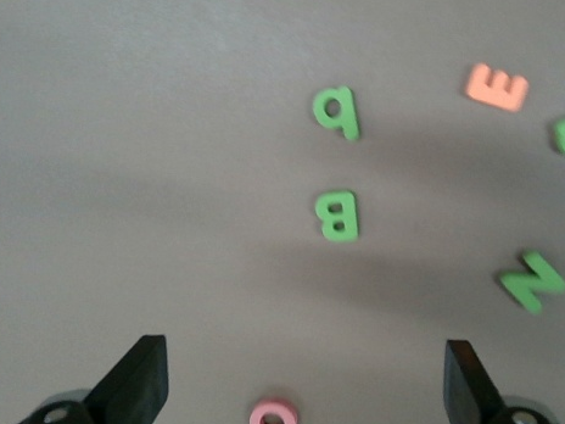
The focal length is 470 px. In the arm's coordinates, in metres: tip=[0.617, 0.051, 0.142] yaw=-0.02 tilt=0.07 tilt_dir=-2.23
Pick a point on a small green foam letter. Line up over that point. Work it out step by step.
Small green foam letter: pixel (336, 207)
Where the gripper would land: (330, 245)
Gap right in the picture ≈ 0.005 m
Gap up in the picture ≈ 0.026 m
Picture right, in the arm's axes = (cos(yaw), sin(yaw)) = (cos(-0.02), sin(-0.02)) = (1.000, -0.020)
Picture up, in the arm's axes = (-sin(yaw), cos(yaw)) = (0.020, 1.000)
Move = gap right × picture right + gap up × picture up = 0.005 × (1.000, -0.020) + 0.026 × (0.020, 1.000) = (0.006, 0.026) m
Goal = tip + move = (0.617, 0.051) + (0.006, 0.026) = (0.623, 0.077) m
Distance to move = √(0.006² + 0.026²) = 0.027 m
Already lined up (within 0.02 m)? 0.027 ≥ 0.02, so no
